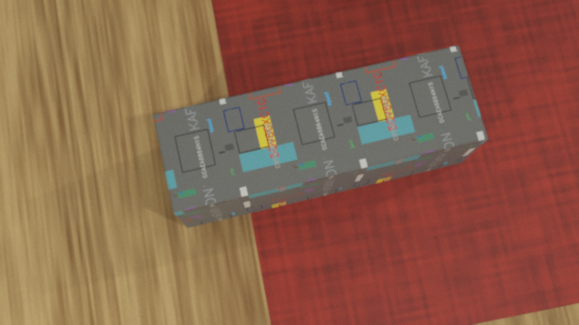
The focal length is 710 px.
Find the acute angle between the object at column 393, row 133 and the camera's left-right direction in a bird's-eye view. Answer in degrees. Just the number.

14

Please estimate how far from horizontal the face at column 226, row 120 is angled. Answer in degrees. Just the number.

0

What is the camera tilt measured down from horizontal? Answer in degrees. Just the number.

77

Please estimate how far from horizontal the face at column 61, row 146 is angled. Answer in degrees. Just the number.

0

